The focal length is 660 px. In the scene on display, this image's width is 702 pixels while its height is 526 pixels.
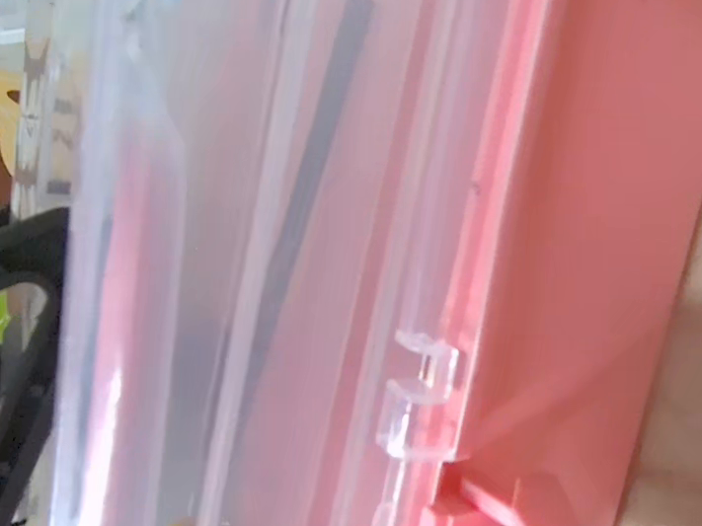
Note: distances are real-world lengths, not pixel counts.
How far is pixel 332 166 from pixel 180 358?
1.42 inches

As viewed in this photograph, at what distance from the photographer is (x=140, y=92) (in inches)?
3.95

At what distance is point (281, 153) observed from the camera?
10.7 centimetres

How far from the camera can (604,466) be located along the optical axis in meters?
0.150

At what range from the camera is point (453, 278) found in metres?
0.114

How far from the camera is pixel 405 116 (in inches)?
4.33

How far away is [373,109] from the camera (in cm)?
10.9

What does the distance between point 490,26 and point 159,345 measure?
0.069 meters

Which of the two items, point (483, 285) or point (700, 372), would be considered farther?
point (700, 372)

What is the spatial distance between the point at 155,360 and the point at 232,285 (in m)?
0.015

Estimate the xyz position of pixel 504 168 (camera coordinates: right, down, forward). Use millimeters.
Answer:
(26, -15, 109)

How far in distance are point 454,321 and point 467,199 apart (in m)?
0.020

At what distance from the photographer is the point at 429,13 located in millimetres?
108

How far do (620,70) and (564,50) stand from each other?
0.060 feet

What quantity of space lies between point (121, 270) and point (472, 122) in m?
0.057

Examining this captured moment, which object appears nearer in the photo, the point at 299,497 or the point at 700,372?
the point at 299,497

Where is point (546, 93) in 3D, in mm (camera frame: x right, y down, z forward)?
(34, -27, 110)

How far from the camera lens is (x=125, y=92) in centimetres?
10.1

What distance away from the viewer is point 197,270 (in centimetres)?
10.7

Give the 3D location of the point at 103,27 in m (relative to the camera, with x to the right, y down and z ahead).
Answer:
(-0.031, -0.028, 0.101)
